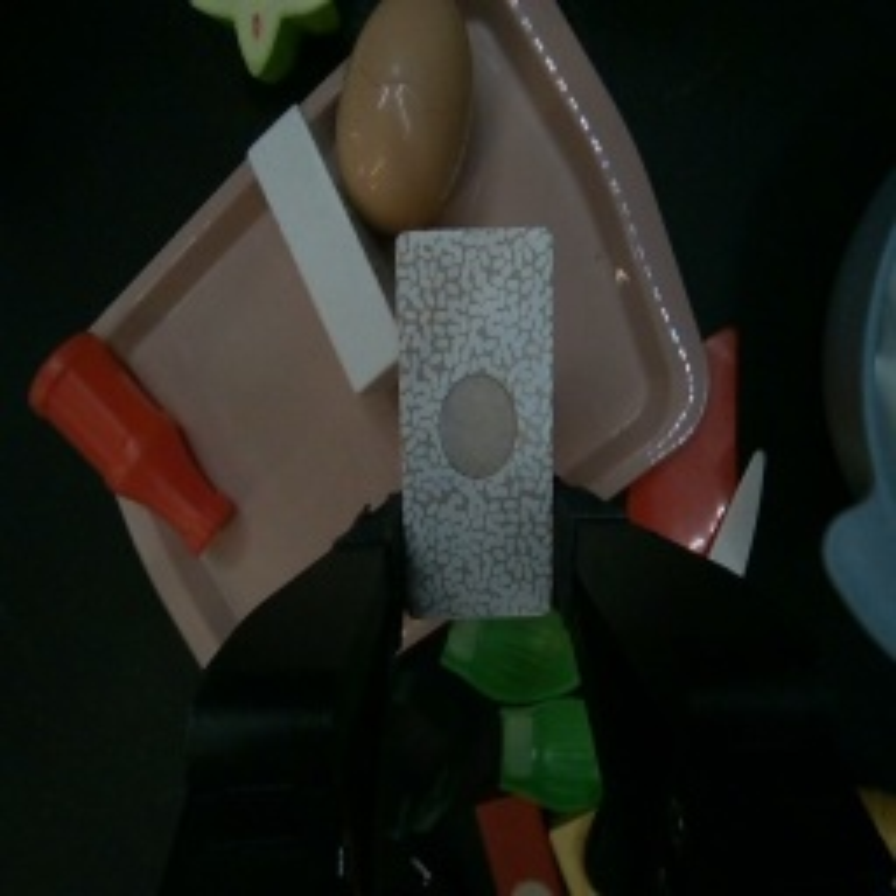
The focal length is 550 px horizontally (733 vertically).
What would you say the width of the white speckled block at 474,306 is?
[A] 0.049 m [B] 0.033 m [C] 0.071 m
B
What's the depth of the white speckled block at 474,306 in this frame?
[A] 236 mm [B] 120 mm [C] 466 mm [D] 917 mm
B
